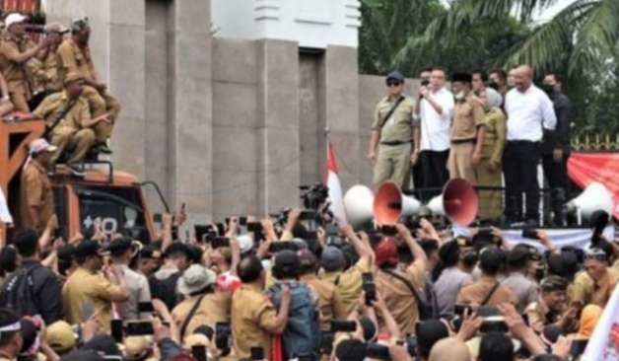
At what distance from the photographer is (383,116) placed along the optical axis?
2373cm

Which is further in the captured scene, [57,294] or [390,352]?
[57,294]

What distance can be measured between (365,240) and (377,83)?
48.0ft

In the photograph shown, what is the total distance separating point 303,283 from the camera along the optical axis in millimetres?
15305

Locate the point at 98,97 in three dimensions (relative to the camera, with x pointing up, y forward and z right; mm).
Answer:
(845, 22578, -2144)

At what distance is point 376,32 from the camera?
51.9m

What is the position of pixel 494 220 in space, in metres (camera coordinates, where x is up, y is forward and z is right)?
(-0.41, 22.61, 1.88)

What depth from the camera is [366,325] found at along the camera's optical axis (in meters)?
13.9

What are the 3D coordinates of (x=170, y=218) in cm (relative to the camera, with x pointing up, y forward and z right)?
(-33, 1925, -121)

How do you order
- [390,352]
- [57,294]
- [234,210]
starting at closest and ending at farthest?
[390,352] → [57,294] → [234,210]

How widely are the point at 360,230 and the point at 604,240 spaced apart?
162 inches

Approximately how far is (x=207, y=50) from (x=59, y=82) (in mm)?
6572

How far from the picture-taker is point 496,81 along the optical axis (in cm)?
2370

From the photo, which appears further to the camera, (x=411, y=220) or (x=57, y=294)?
(x=411, y=220)

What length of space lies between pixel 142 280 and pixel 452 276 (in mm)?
2349

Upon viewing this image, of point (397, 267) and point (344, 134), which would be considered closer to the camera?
point (397, 267)

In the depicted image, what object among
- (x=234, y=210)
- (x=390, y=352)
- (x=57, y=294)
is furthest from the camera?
(x=234, y=210)

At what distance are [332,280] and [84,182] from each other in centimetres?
545

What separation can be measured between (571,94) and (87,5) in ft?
36.1

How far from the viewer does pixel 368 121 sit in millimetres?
30953

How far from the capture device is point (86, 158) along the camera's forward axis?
71.9 feet

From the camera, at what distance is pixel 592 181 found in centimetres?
2503

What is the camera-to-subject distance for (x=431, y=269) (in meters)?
17.5
